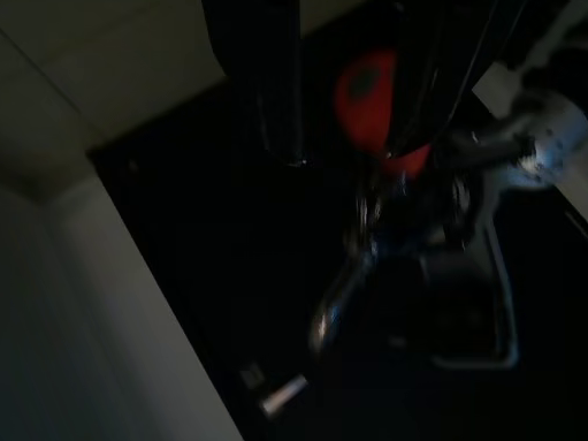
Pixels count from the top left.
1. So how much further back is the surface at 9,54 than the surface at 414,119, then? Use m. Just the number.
0.889
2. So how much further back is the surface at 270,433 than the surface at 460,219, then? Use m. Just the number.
0.803
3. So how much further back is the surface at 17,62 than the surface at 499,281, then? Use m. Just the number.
0.748
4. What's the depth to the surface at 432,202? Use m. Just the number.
0.235
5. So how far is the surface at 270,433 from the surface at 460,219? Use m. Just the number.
0.948
